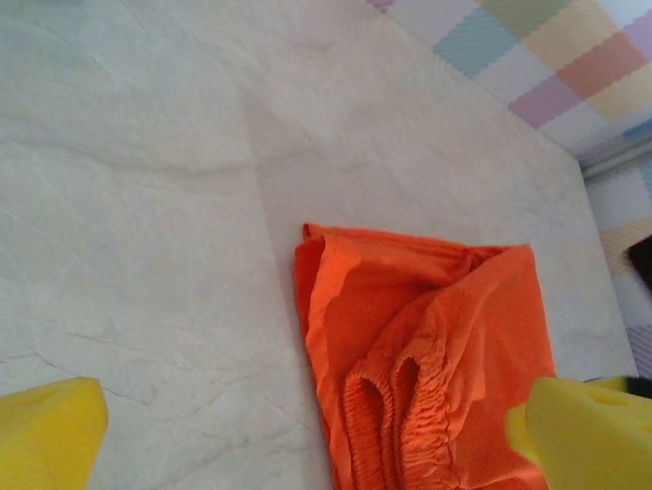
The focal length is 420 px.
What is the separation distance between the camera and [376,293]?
34.1 cm

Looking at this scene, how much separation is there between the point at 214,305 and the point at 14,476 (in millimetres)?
197

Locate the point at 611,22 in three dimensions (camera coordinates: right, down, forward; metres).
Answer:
(0.364, -0.284, 0.542)

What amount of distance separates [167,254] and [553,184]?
2.070 feet

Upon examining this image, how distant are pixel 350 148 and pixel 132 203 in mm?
212

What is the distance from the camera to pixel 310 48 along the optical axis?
0.414 meters

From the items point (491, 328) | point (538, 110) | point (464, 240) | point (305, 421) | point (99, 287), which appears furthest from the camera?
point (538, 110)

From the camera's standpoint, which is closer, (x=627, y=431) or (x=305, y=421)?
(x=627, y=431)

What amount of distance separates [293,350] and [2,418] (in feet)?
0.728

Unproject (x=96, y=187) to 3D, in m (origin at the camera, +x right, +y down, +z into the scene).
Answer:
(-0.135, -0.034, 0.242)

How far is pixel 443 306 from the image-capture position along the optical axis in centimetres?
31.6

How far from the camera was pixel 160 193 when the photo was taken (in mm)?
266

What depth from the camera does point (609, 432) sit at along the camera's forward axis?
0.233ft

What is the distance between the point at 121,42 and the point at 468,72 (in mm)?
488

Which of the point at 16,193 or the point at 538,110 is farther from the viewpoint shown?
the point at 538,110

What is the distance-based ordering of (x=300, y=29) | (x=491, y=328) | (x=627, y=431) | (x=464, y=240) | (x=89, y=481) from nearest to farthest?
1. (x=627, y=431)
2. (x=89, y=481)
3. (x=491, y=328)
4. (x=300, y=29)
5. (x=464, y=240)

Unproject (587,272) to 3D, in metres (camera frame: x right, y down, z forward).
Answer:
(0.388, 0.041, 0.634)

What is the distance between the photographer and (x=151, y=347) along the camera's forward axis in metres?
0.231

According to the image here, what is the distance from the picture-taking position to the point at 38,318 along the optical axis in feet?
0.668

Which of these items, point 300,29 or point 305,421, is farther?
point 300,29

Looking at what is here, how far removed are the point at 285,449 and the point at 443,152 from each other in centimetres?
37.4

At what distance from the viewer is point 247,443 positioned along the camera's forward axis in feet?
0.805

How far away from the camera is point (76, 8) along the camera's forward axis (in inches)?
10.79
